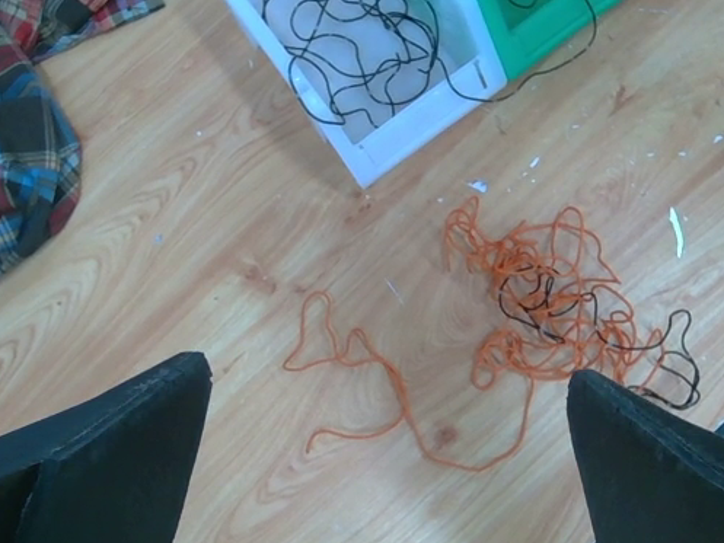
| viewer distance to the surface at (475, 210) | 43.4 cm |
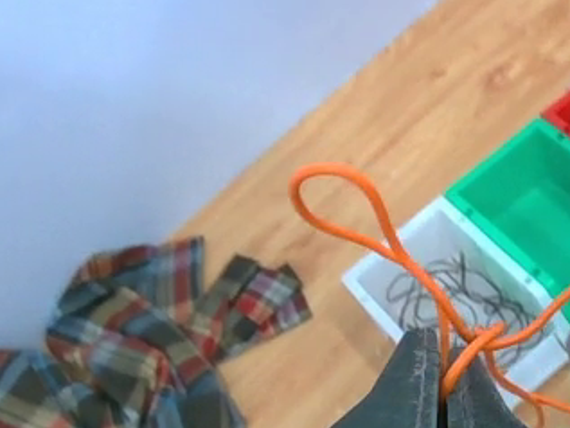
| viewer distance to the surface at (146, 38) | 76.7 cm |
